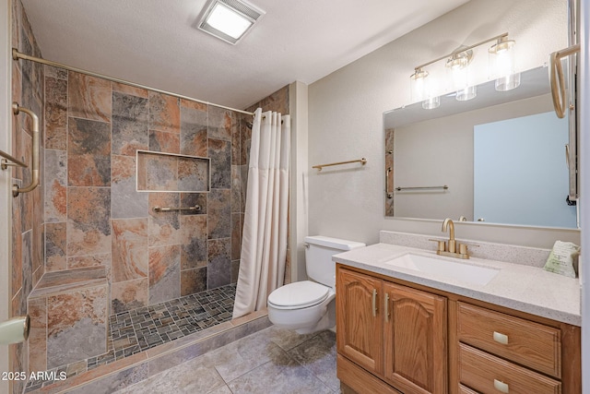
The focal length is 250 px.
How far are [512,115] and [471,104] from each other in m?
0.21

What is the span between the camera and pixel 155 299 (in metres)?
2.54

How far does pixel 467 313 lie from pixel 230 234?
2577mm

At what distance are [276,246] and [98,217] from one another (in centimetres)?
165

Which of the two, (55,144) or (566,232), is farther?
(55,144)

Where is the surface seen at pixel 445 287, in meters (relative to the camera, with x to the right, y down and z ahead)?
(0.63, 0.38, 1.03)

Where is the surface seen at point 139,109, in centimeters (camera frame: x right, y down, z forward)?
(-155, -87, 246)

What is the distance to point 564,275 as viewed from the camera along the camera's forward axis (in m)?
1.04

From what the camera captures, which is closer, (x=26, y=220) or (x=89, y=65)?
(x=26, y=220)

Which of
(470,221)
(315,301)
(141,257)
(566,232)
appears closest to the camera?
(566,232)

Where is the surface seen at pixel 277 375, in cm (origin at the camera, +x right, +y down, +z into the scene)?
(-11, 116, 161)

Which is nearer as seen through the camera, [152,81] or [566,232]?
[566,232]

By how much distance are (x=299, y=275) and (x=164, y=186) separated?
169 cm

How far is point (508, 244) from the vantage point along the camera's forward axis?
1.29 meters

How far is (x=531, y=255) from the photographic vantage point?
1.20 meters

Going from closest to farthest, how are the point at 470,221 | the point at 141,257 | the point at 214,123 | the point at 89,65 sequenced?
the point at 470,221, the point at 89,65, the point at 141,257, the point at 214,123

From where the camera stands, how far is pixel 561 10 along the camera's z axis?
1.14m

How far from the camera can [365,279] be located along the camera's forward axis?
4.33 feet

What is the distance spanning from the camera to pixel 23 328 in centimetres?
71

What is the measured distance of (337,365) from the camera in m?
1.47

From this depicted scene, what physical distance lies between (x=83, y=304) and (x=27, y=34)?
1.73 m

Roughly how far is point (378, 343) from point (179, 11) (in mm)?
2166

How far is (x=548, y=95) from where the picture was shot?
1.19 meters
